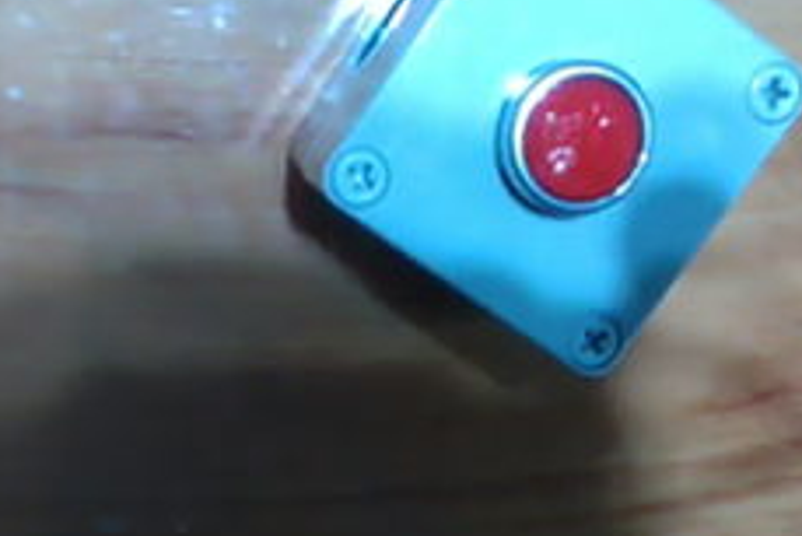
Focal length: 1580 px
Operator: How far does the camera sit from the button?
A. 44.9 centimeters
B. 66.4 centimeters
C. 98.2 centimeters
D. 30.4 centimeters
Robot: D
Operator: Does the button have a width larger than 3.8 centimeters?
A. No
B. Yes
Robot: A
